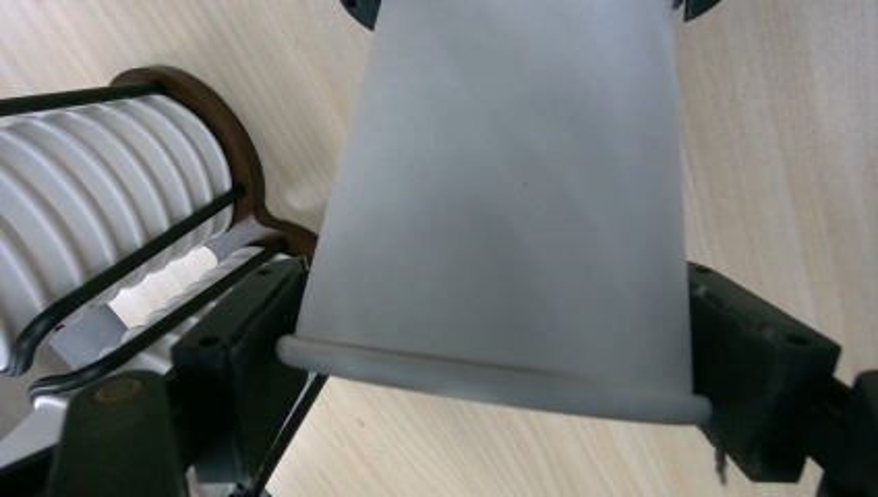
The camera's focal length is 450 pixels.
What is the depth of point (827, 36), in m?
0.137
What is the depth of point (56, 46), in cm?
25.8
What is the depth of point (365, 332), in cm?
6.4
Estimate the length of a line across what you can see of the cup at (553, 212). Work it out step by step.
Real size: about 5.6 cm
Endpoints: (328, 212), (682, 212)
Size in the image = 682 - 328 = 354 px
